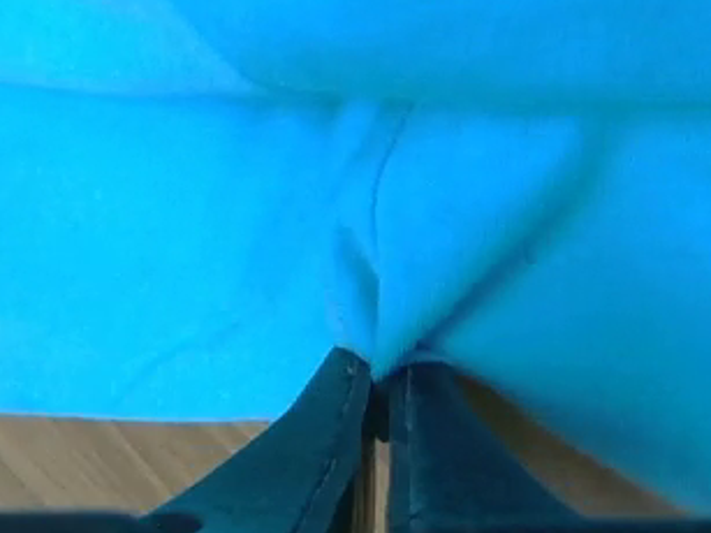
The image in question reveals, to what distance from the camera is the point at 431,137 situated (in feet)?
0.418

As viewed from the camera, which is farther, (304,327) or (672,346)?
(304,327)

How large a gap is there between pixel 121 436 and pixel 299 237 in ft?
0.218

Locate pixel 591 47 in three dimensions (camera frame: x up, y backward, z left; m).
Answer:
(0.024, -0.100, -0.026)

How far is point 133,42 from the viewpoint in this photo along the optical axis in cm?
14.0

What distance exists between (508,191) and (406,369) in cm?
2.8

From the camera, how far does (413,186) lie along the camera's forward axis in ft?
0.422

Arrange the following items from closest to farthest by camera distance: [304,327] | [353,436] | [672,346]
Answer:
[353,436], [672,346], [304,327]

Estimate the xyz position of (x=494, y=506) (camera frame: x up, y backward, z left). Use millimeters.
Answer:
(-20, -78, -12)

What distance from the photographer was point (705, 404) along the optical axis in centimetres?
12.8

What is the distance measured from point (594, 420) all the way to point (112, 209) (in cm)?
8.9

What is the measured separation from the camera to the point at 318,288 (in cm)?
14.9

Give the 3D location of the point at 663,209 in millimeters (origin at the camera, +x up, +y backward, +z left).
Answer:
(8, -120, -41)

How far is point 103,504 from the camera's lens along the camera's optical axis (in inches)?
7.81

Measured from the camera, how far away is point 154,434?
0.183 metres

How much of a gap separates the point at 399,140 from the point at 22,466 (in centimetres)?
12.5

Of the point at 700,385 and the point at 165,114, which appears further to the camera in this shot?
the point at 165,114

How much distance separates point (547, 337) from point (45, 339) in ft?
0.322

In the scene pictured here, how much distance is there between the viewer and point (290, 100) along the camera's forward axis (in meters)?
0.142

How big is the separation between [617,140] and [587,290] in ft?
0.073

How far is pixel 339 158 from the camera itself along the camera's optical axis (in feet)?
0.457

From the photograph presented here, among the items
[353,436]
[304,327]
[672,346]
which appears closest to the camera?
[353,436]

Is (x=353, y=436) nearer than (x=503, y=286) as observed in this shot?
Yes
